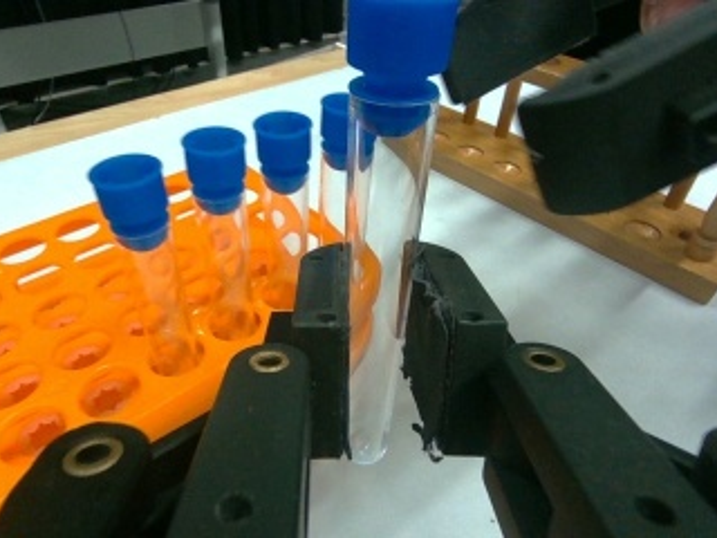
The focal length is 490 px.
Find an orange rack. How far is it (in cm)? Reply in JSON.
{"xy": [3, 344], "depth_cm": 16.2}
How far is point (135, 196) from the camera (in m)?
0.108
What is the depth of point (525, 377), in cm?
6.7
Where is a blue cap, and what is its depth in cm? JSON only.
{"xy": [213, 144], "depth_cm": 12.3}
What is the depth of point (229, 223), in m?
0.135
